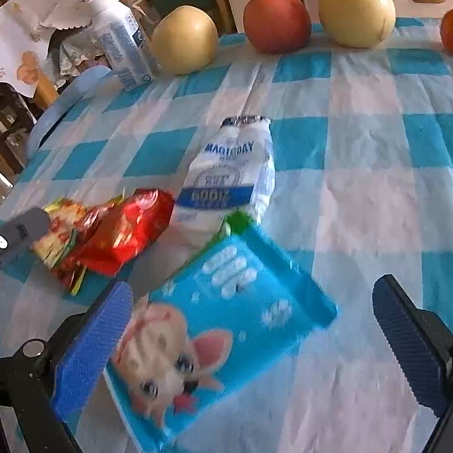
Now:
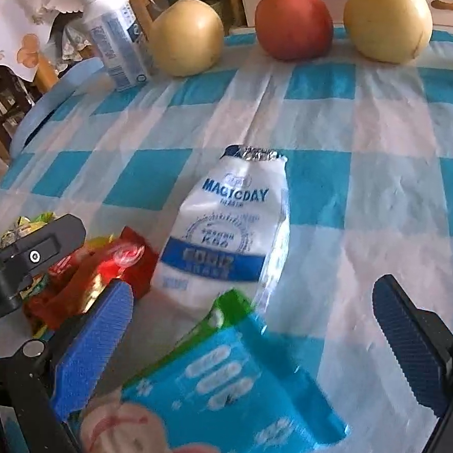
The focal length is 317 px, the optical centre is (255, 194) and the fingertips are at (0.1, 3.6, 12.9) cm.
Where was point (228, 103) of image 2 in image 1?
[225, 90]
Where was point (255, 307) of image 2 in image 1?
[254, 219]
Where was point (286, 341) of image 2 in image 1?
[281, 248]
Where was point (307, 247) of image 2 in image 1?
[294, 184]
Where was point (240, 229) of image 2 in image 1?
[234, 171]
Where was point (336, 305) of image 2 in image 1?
[321, 225]
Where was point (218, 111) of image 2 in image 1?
[217, 97]
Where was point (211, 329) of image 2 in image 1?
[221, 236]
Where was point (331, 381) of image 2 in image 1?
[323, 278]
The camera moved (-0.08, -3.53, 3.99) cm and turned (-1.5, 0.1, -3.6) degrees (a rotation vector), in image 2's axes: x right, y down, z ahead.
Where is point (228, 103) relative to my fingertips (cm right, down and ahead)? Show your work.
In image 1: (225, 90)
Lens distortion: too large to triangulate
Depth ≈ 25.2 cm
Right of the camera ≈ -2.2 cm
Down from the camera ≈ -7.5 cm
Offset = (right, down, depth) - fingertips = (-2.2, -7.5, 25.2) - (0.1, 3.6, 12.9) = (-2.3, -11.1, 12.3) cm
Is that point where the fingertips would close? no
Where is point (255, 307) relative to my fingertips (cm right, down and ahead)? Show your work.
In image 1: (254, 219)
Lens distortion: small
Corrected for the turn = (254, 219) rotated by (1.5, -0.1, 3.6) degrees = (252, 211)
Disparity in y = 211 - 307 = -96 px
Pixels from centre = 211 - 194 = 17 px
Depth = (focal length * move down - pixels from centre * move ahead) / disparity = (317 * (-3.53) - 17 * 3.99) / (-96) = (-1119.01 - 67.83) / (-96) = -1186.84 / (-96) = 12.4 cm
Right of the camera ≈ 0.0 cm
Down from the camera ≈ 4.6 cm
Offset = (right, down, depth) - fingertips = (0.0, 4.6, 12.4) - (0.1, 3.6, 12.9) = (-0.1, 1.0, -0.5) cm
Is that point where the fingertips would close? yes
